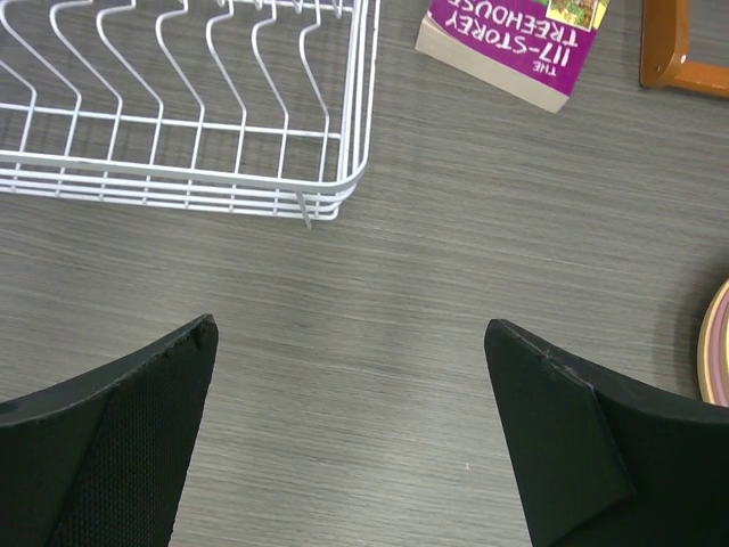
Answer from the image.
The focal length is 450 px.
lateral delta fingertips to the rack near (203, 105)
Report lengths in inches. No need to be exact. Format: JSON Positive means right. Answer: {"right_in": -5}
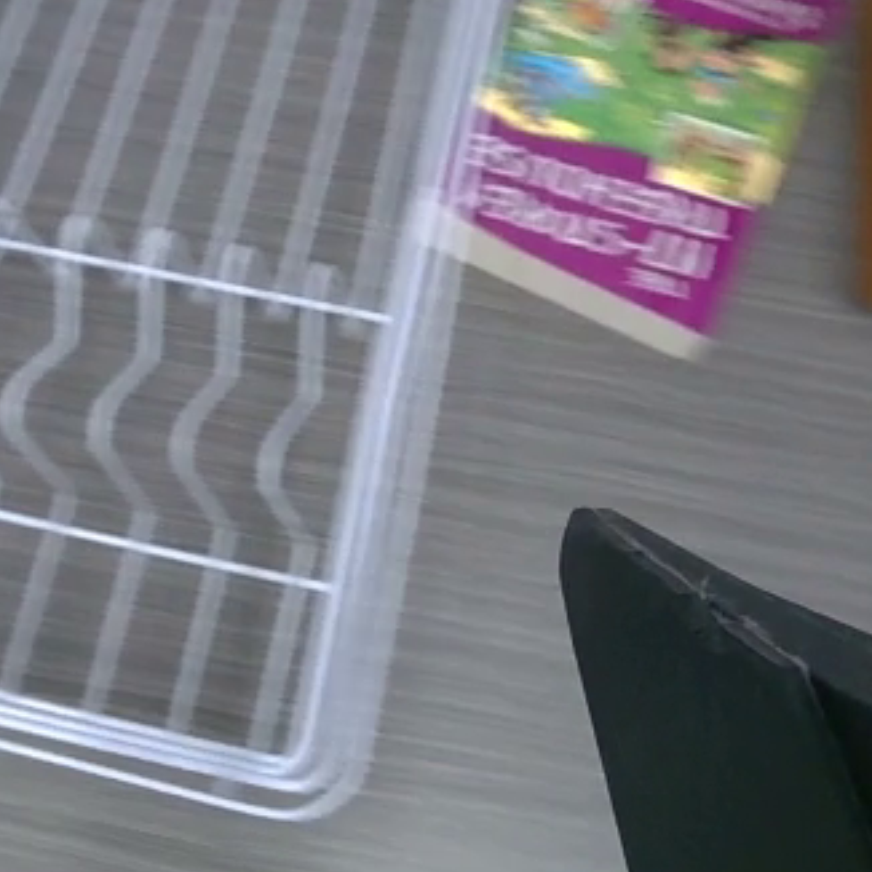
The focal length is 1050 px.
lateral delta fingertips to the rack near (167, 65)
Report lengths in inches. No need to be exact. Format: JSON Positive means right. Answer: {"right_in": -2}
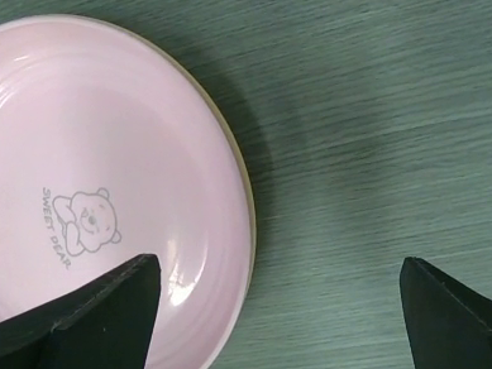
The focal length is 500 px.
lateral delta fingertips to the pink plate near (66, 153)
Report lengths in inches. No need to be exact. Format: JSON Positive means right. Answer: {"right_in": -4}
